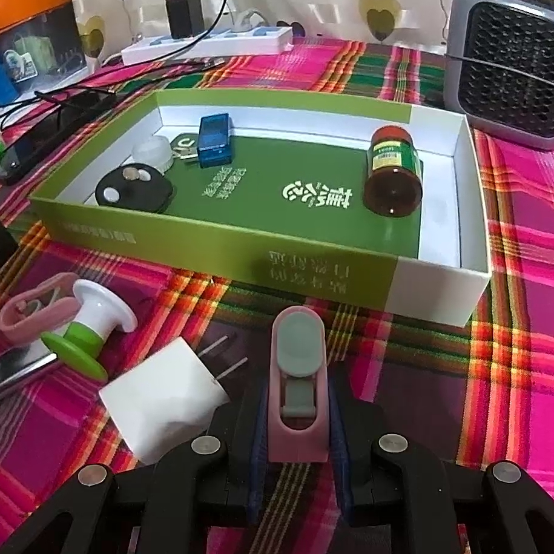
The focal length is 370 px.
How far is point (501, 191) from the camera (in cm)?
21.4
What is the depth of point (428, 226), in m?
0.19
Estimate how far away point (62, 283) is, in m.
0.16
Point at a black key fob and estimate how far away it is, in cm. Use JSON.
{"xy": [133, 191], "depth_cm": 19.6}
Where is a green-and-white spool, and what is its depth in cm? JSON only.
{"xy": [91, 329], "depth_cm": 13.3}
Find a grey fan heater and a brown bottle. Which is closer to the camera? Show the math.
Grey fan heater: at (517, 60), depth ≈ 20.7 cm
Brown bottle: at (392, 170), depth ≈ 17.5 cm
Depths: 17.5 < 20.7
Closer to the camera: brown bottle
